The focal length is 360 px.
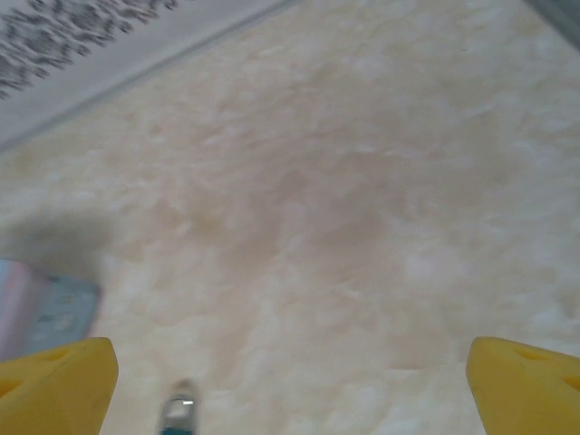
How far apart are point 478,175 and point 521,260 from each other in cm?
6.9

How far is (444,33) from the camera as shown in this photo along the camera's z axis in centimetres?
32.3

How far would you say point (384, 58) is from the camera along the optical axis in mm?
332

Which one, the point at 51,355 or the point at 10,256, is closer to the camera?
the point at 51,355

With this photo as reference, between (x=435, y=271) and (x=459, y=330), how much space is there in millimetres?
41

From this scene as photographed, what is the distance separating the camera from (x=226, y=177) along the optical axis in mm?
332

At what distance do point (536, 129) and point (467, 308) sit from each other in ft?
0.485

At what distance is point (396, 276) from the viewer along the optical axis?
253 mm

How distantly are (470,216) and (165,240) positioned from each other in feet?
0.832

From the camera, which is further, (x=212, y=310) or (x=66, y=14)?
(x=66, y=14)

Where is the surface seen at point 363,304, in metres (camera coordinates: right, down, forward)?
(0.052, 0.058, 0.252)

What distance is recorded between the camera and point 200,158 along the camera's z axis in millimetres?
350

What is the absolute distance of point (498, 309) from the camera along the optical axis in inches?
8.92

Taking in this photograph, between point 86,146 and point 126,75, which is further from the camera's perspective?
point 126,75

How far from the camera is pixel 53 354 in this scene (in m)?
0.082

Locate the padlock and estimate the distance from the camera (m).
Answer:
(179,412), 0.260 m

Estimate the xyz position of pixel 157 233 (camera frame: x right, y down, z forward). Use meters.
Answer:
(-0.123, 0.011, 0.330)

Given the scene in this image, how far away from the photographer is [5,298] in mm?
251
